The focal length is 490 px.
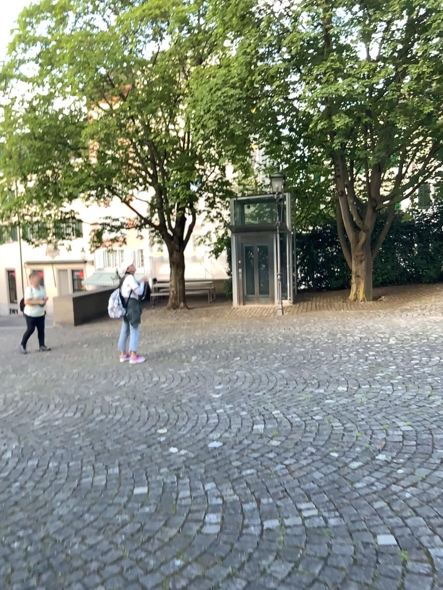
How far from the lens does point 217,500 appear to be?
9.06 feet

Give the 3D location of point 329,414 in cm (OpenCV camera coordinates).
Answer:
(88, 102, 399)

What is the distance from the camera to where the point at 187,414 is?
444 cm

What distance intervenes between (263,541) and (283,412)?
1912 mm

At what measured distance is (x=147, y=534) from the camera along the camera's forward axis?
2484 mm

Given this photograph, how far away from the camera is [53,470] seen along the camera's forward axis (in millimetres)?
3486

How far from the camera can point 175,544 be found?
7.79 ft

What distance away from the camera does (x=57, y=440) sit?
4.13 m

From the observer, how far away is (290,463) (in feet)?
10.3

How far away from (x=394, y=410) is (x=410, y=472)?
3.73ft

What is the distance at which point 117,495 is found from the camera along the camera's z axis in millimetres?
2959

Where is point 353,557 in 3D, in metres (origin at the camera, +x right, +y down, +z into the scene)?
(0.57, 1.16, 2.12)

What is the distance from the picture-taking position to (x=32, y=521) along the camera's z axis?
2.76 m

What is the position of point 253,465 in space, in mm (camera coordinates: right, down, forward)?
(213, 1136, 3166)
